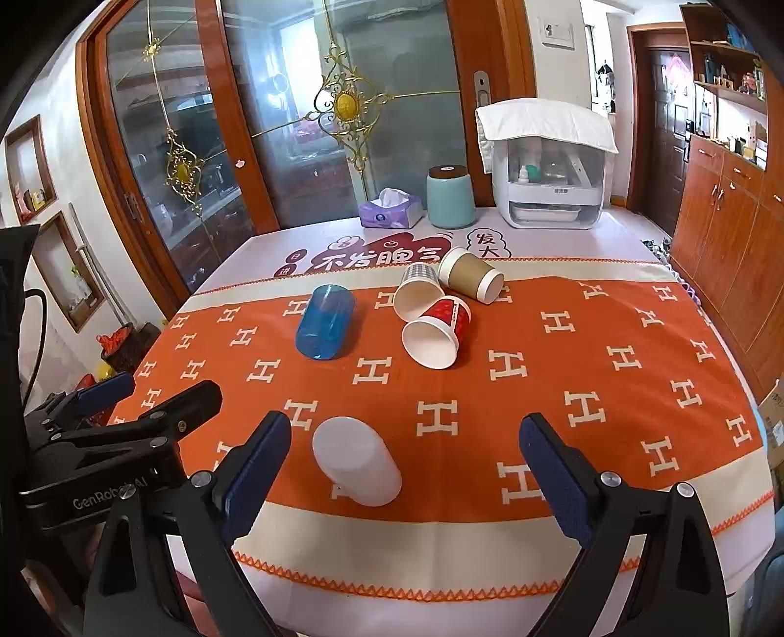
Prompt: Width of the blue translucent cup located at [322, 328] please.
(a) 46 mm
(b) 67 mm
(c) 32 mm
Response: (b) 67 mm

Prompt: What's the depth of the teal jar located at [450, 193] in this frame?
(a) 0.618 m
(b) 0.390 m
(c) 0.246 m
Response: (a) 0.618 m

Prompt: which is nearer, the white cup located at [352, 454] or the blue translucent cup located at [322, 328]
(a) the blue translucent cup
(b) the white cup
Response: (b) the white cup

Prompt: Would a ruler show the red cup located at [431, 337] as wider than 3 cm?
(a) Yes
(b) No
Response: (a) Yes

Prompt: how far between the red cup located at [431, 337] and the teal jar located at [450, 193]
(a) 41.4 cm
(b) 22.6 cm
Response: (a) 41.4 cm

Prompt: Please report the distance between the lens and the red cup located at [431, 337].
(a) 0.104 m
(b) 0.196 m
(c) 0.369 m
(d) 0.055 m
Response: (c) 0.369 m

